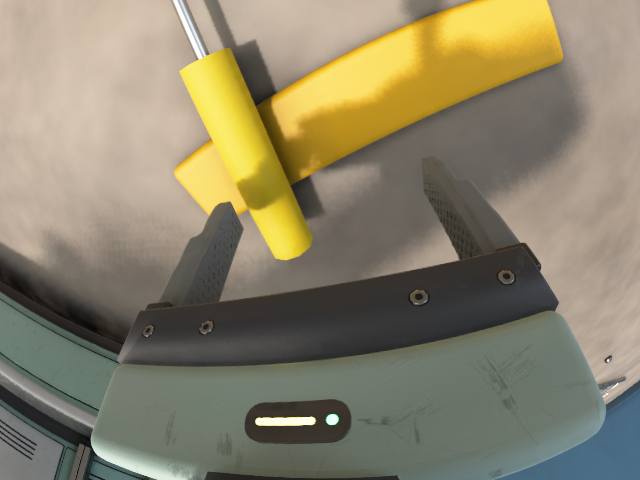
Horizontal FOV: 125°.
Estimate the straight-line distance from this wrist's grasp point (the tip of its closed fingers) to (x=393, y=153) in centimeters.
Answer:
7.7

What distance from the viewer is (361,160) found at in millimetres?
201

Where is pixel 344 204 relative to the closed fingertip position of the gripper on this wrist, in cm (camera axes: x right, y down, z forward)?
(1.5, -0.4, 7.3)

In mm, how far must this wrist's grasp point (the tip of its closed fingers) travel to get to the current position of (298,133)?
54

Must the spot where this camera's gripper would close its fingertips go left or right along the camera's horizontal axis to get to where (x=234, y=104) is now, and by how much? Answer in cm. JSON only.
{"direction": "left", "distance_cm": 4.9}

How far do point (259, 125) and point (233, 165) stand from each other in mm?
27

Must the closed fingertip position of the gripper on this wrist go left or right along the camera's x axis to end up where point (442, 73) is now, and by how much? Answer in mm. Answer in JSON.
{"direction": "right", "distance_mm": 72}

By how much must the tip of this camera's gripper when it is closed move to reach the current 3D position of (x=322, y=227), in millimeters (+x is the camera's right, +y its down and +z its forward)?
(-1, 14, 87)

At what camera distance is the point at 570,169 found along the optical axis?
0.628ft

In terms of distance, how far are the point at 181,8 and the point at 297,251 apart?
0.553 ft

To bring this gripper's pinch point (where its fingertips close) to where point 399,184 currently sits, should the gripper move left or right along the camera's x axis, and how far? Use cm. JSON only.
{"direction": "right", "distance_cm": 5.6}

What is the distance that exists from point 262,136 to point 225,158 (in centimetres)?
2.5

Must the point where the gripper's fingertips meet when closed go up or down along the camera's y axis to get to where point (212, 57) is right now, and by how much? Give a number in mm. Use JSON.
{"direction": "up", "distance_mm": 69}

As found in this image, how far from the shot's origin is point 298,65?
16.1 cm

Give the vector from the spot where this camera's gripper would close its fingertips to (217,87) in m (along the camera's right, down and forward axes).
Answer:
(-0.056, -0.055, -0.020)

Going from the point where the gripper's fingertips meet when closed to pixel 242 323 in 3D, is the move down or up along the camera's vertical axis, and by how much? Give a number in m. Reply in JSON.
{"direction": "down", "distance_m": 0.043}

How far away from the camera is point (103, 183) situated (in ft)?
0.688

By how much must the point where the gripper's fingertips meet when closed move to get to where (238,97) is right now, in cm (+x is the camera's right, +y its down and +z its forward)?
(-4.7, -5.2, -1.1)

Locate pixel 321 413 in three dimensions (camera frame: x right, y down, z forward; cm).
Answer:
(0.0, 2.9, 4.3)

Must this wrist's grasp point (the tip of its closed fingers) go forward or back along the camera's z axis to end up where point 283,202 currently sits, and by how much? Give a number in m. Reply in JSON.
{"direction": "forward", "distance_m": 0.028}
